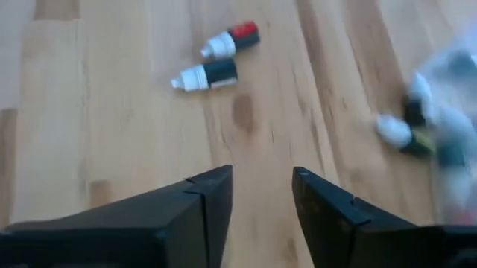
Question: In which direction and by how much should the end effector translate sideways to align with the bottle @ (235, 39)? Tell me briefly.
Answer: Should be 0.7 inches left.

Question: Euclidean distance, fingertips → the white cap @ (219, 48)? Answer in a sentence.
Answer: I estimate 4.3 inches.

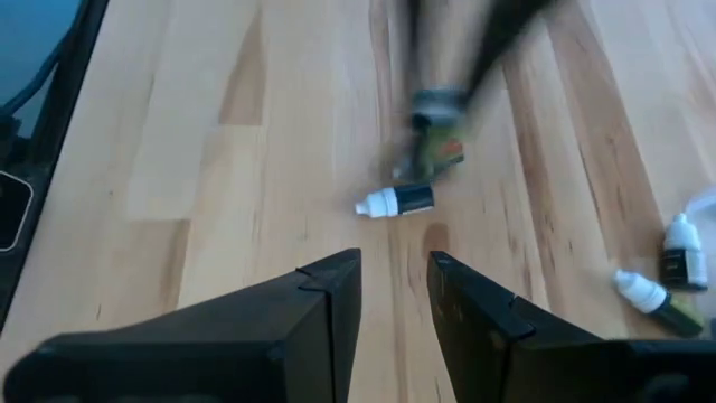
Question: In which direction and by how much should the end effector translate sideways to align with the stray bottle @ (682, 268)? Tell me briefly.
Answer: Should be 6.9 inches right.

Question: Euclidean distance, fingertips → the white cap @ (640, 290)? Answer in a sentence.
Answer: I estimate 6.9 inches.

